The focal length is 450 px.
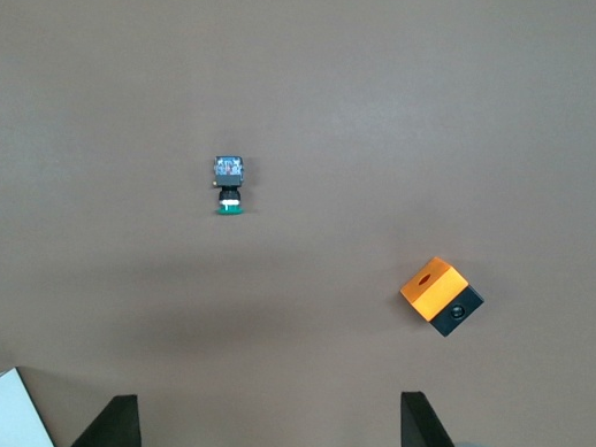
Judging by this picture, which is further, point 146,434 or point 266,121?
point 146,434

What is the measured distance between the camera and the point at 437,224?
630mm

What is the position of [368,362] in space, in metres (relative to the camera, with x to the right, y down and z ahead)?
(0.105, 0.207, 0.655)

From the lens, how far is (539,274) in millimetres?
634

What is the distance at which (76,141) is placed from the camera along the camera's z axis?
2.068 ft

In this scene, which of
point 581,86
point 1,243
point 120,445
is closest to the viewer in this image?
point 120,445

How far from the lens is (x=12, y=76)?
24.51 inches

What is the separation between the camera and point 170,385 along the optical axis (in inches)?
26.25

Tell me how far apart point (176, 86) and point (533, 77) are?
0.49 meters

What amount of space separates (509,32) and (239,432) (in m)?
0.69

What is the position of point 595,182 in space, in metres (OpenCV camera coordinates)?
(0.416, -0.058, 0.618)

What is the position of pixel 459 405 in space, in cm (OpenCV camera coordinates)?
(24.4, 27.5, 65.9)

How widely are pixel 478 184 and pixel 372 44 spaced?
0.24 meters

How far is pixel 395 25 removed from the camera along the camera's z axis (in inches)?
23.69

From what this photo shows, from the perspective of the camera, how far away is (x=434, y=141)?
61.8 cm

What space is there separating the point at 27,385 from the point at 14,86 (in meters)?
0.44

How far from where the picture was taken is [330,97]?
61.5 centimetres

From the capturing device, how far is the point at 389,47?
1.986ft

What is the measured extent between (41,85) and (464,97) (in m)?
0.58

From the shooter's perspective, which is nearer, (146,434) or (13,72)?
(13,72)

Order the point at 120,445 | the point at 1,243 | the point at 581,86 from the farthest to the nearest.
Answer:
the point at 1,243 → the point at 581,86 → the point at 120,445

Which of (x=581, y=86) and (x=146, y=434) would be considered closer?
(x=581, y=86)

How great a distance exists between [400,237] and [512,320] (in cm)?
20.7
